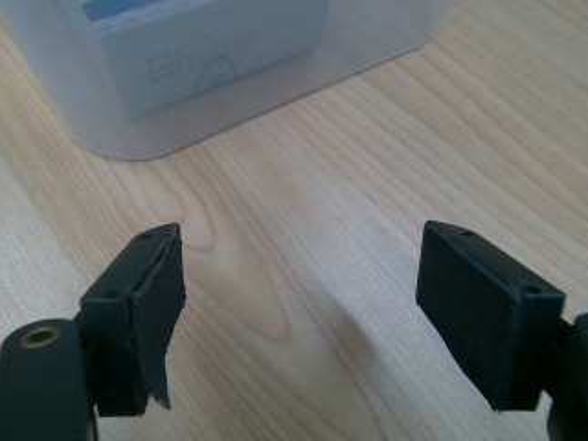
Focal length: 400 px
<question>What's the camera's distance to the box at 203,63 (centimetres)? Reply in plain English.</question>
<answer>The depth of the box at 203,63 is 13.3cm.</answer>
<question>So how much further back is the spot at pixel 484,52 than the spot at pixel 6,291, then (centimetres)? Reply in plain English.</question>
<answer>With the spot at pixel 6,291 set to zero depth, the spot at pixel 484,52 sits at 7.9cm.</answer>
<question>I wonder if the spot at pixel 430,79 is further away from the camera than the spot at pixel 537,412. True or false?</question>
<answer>True</answer>
